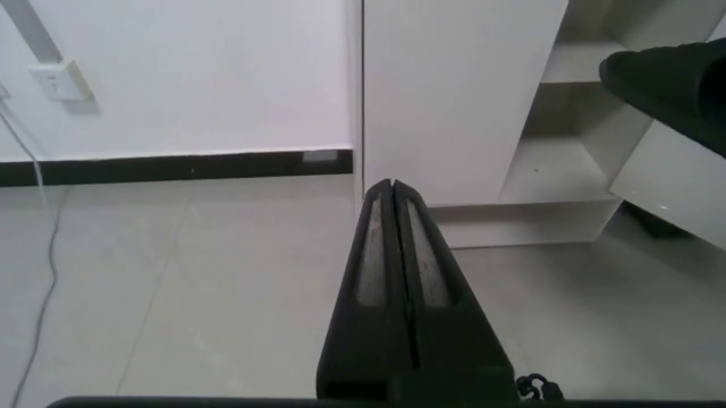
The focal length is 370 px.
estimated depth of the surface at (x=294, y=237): 69.4 cm
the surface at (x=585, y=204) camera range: 65.5 cm
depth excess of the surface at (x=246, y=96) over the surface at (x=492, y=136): 17.9 cm
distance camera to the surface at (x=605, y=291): 62.7 cm
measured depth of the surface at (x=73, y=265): 64.9 cm
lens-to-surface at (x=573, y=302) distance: 61.3 cm
